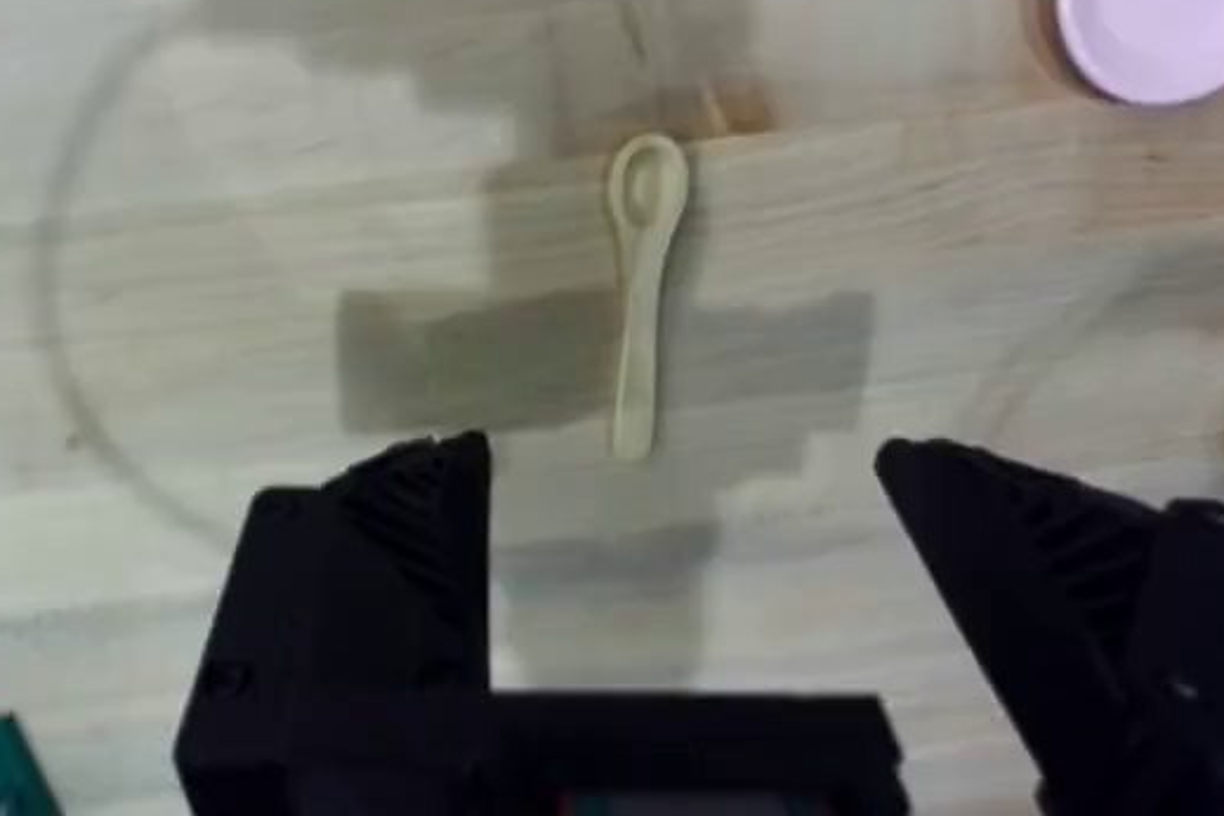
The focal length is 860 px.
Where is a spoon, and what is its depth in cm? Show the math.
Position in the image: (642, 286)
Endpoints: (648, 133), (648, 456)
Size in pixels = 456 - 133 = 323 px
Physical size: about 11.2 cm
Depth = focal length * physical size / size in pixels = 860 * 11.2 / 323 = 29.8 cm
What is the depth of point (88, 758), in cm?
34.3
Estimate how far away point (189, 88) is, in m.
0.269
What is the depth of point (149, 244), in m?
0.283
